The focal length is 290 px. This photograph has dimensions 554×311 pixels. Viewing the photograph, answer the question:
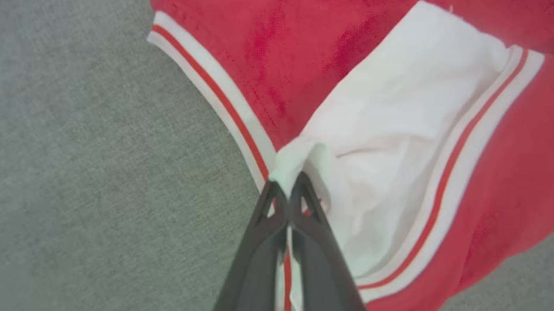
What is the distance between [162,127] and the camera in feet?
0.51

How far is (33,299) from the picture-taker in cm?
16.2

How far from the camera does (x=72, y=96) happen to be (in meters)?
0.16

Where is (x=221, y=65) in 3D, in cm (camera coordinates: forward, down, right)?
(14.2, -4.5, -2.8)

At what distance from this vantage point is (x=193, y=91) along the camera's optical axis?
0.15 m

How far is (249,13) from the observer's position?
0.14 m

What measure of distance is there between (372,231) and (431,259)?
35mm

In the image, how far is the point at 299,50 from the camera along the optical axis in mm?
144

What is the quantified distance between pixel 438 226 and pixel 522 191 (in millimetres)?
53

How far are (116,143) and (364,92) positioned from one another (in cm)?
13.1

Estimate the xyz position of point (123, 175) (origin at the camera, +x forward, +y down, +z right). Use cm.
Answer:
(15.8, 1.0, -8.2)

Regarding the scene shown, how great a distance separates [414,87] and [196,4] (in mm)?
116

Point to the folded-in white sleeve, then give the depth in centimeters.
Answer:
(400, 121), 13.7 centimeters

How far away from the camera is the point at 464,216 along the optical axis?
0.14 meters

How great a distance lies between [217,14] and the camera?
0.14m
